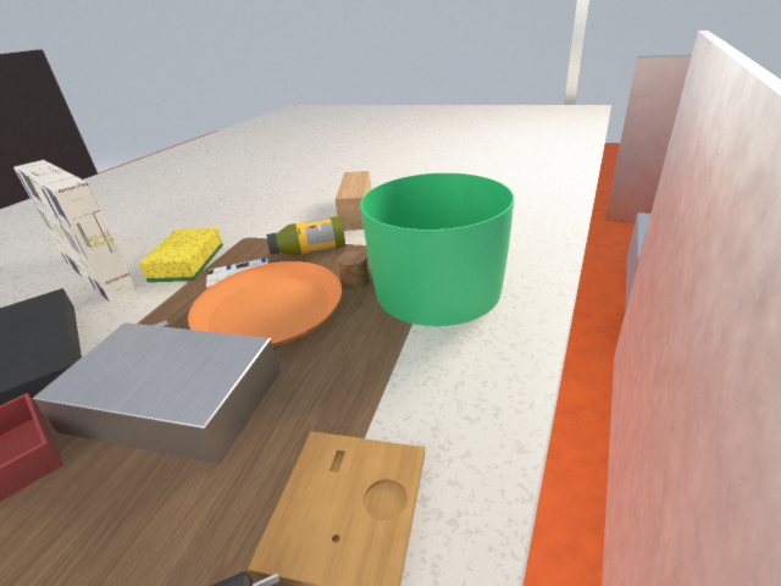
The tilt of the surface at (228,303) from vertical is 88 deg.
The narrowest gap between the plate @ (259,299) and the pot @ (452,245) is 39 millimetres.
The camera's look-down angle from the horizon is 33 deg.
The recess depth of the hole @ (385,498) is 4 millimetres.
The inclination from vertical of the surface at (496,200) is 1 deg.
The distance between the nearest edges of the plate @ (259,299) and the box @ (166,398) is 6 millimetres.
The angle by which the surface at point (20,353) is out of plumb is 90 deg.
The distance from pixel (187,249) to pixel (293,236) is 154 millimetres.
